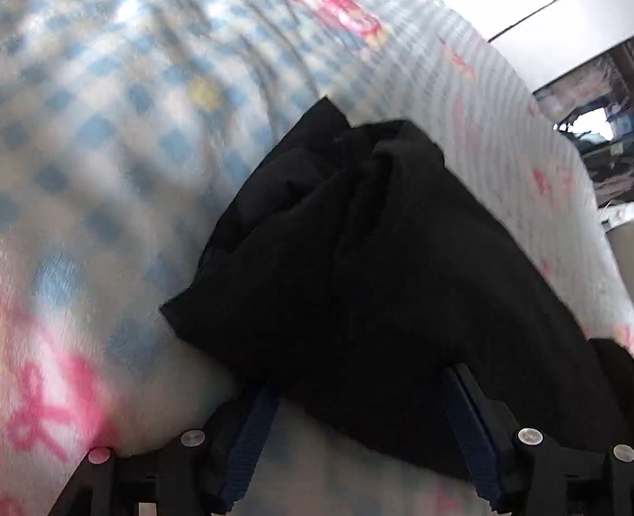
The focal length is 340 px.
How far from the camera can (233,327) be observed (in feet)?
0.339

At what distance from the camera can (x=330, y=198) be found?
0.118m

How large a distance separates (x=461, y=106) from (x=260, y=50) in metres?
0.398

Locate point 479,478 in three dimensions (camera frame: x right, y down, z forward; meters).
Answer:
(0.040, 0.056, 0.066)

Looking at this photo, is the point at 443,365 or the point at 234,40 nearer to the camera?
the point at 443,365

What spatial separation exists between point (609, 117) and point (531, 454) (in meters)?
2.371

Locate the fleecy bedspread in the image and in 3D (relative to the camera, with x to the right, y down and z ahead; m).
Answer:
(90, 148), at (-0.090, -0.044, 0.108)

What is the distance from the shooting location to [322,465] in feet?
0.406

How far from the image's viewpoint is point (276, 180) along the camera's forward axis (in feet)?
0.454

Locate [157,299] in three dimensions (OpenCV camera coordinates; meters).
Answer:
(-0.055, 0.013, 0.108)

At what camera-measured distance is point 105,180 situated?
4.32 inches

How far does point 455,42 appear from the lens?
65.7 cm

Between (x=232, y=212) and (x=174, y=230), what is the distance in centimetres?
2.4

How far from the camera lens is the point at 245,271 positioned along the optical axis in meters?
0.107

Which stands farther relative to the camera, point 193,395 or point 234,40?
point 234,40

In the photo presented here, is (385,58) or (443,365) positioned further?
(385,58)

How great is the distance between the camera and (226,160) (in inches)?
6.11

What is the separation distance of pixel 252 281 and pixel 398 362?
0.187ft

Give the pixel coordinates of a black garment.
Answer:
(383, 269)
